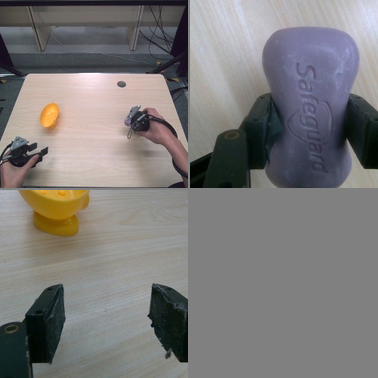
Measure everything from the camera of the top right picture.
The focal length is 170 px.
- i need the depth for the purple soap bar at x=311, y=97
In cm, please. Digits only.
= 7.5
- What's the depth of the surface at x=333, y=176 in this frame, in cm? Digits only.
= 8.2
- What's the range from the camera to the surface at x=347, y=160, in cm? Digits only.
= 8.8
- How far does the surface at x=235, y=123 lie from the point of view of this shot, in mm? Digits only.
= 142
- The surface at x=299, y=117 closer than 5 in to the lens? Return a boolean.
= True
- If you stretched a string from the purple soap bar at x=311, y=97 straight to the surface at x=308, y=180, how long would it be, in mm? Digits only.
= 41
